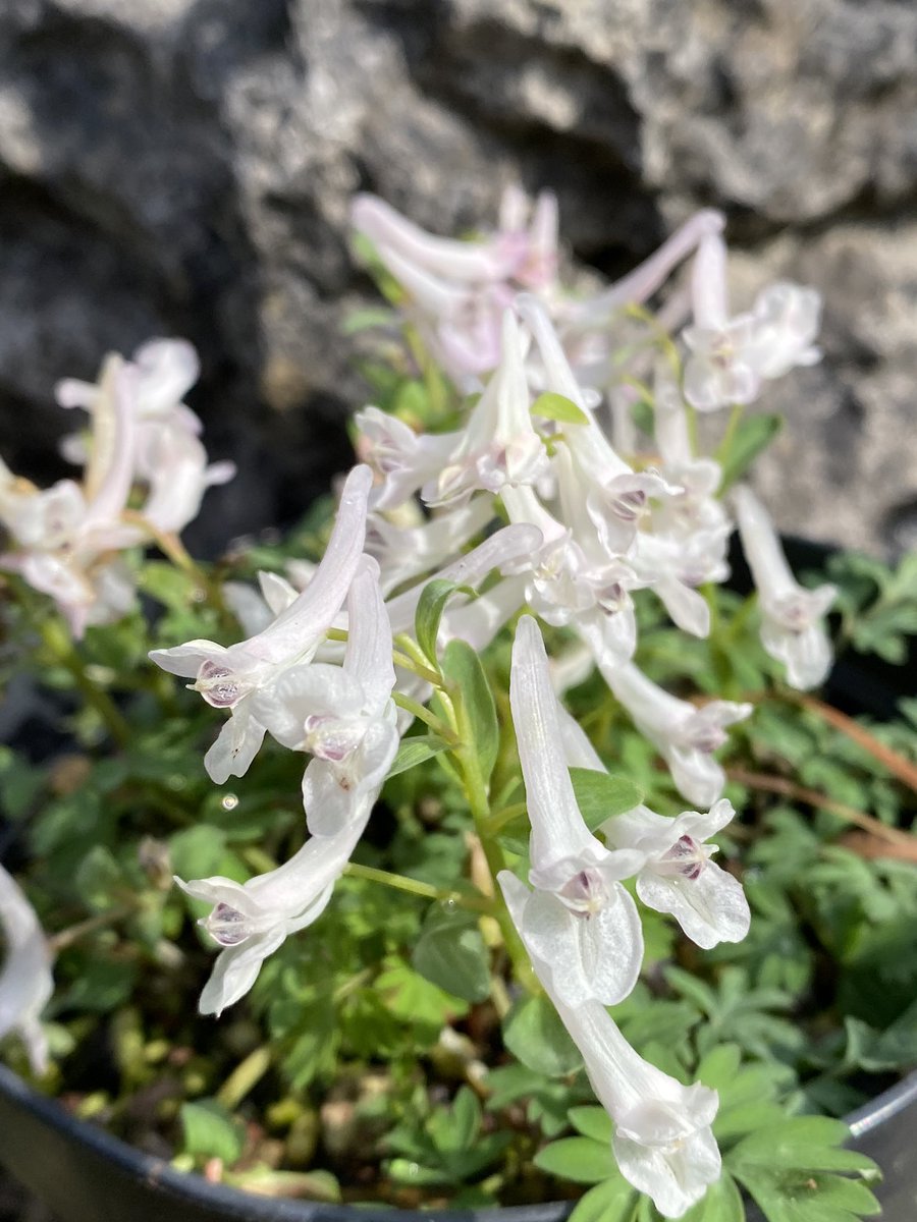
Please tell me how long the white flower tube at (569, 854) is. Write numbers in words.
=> Two centimetres.
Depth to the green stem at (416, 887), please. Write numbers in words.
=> Ten centimetres.
